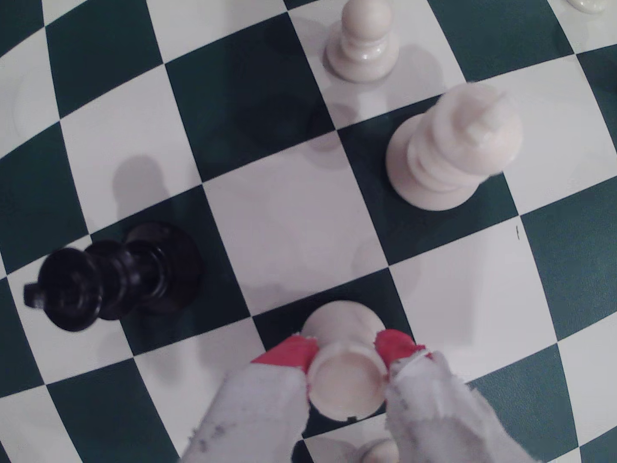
Q: Would you say the point at <291, 323> sits under 20 cm away from the camera?
A: Yes
Q: What distance separates the chessboard at <29, 187> from the camera, in cm?
A: Approx. 13.5 cm
Q: How far back from the lens is the point at <294, 205>, in cm?
A: Approx. 12.9 cm
Q: What's the 3D distance the point at <534, 281> to the chessboard at <29, 187>, in cm?
A: Approx. 14.3 cm
Q: What's the spatial distance between the point at <414, 97> and the point at <86, 27>, in cm?
A: Approx. 9.8 cm
Q: If I'm looking through this camera, how far away is the point at <412, 155>, in cm?
A: Approx. 11.1 cm
